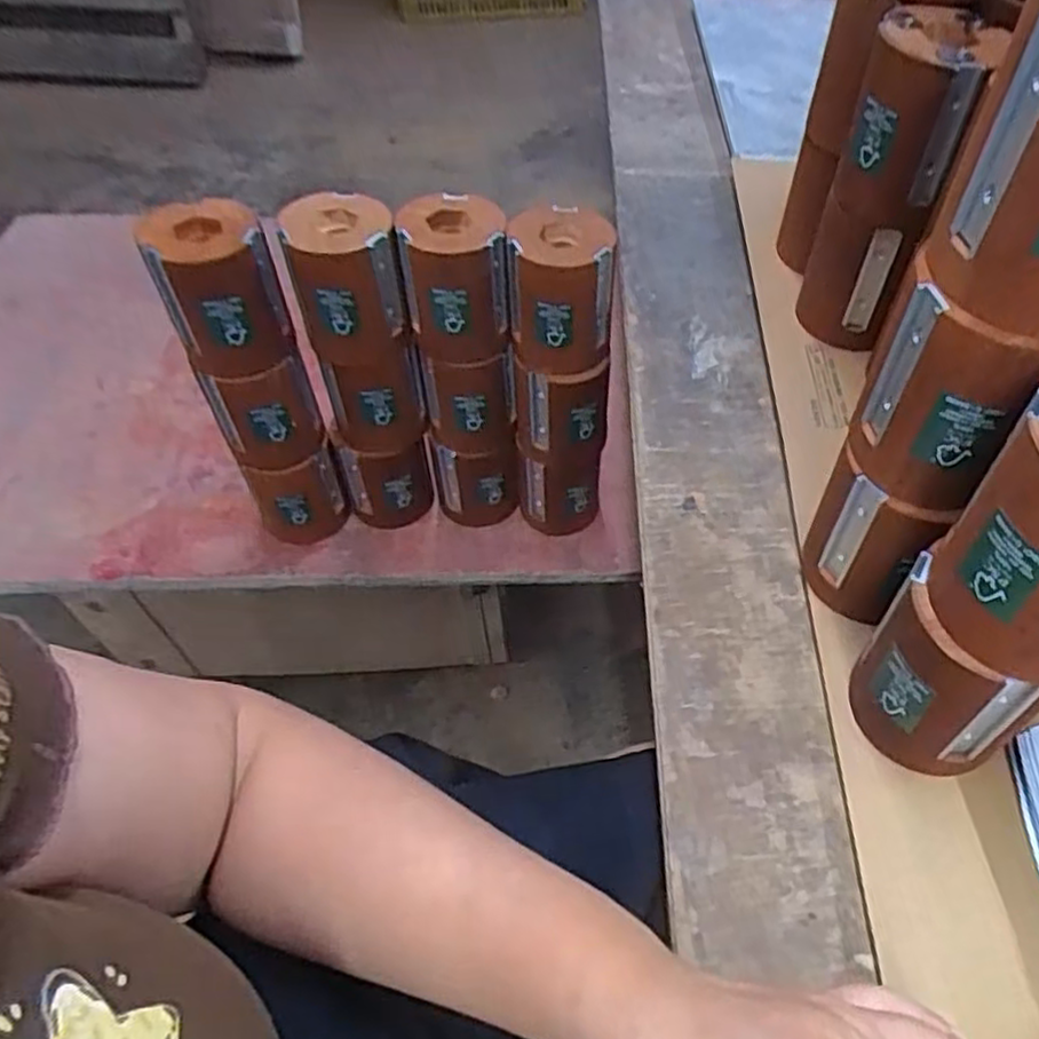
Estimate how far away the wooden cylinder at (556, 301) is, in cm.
61.0
